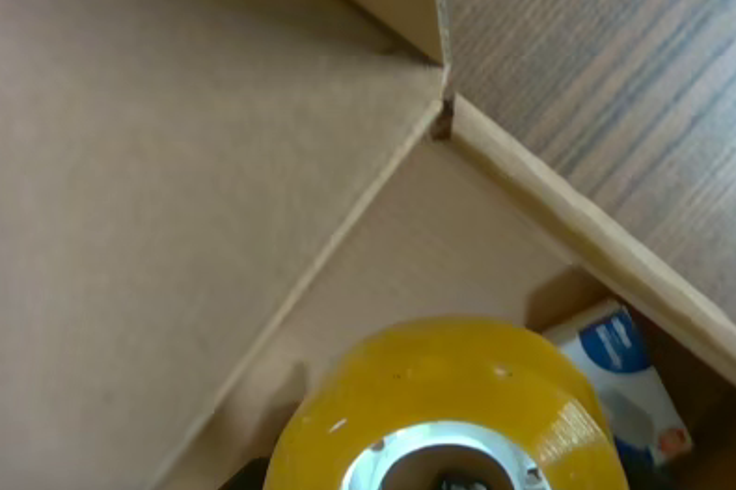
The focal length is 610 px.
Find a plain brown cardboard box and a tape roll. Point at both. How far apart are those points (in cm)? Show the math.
Plain brown cardboard box: pixel (148, 112), depth ≈ 7.9 cm
Tape roll: pixel (446, 377), depth ≈ 7.7 cm
Offset in the image plane ≈ 5.2 cm
Depth offset = 7.9 − 7.7 = 0.2 cm
Distance = √(offset in the image plane² + depth offset²) = √(5.2² + 0.2²) = 5.2 cm
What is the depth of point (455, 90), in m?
0.172
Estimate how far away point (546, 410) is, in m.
0.077
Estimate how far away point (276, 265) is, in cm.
8.0
